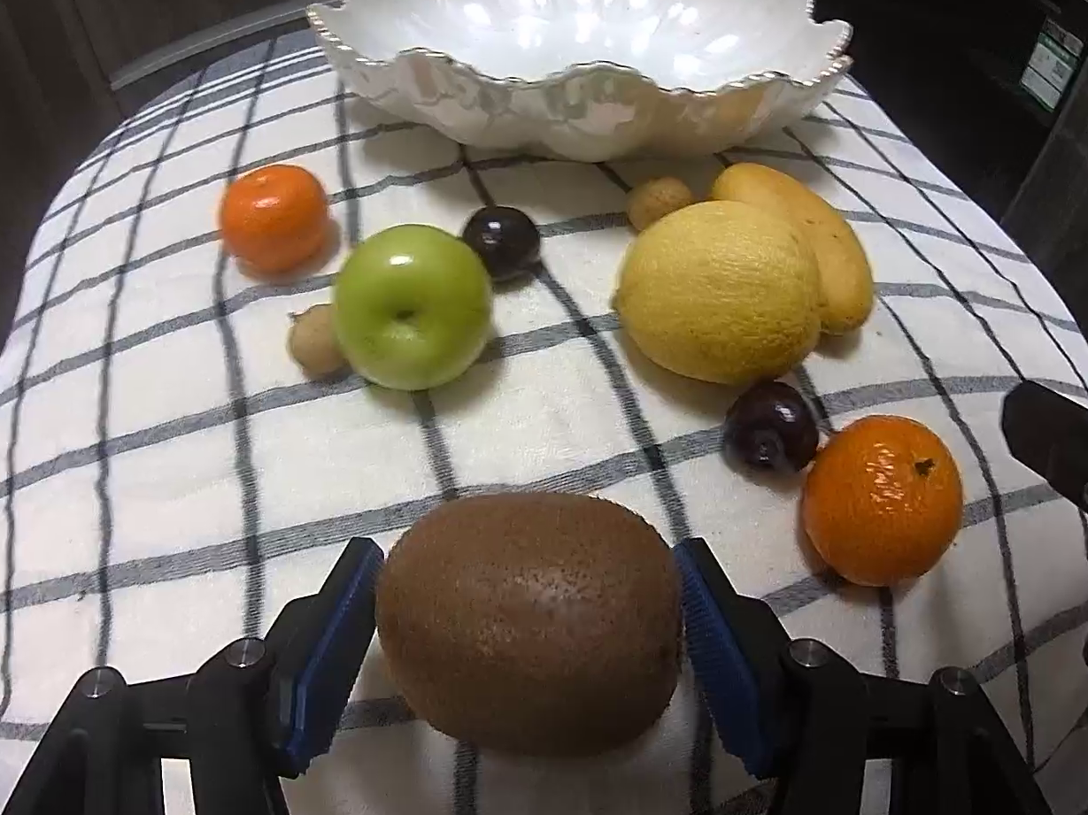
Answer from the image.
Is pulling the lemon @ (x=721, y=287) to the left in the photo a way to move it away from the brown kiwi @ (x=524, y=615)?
no
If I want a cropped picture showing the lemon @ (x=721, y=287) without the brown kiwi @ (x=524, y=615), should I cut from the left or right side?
left
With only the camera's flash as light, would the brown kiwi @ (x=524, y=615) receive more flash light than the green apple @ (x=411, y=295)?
yes
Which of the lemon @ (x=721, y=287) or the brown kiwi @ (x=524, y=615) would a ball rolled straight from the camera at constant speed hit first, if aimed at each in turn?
the brown kiwi
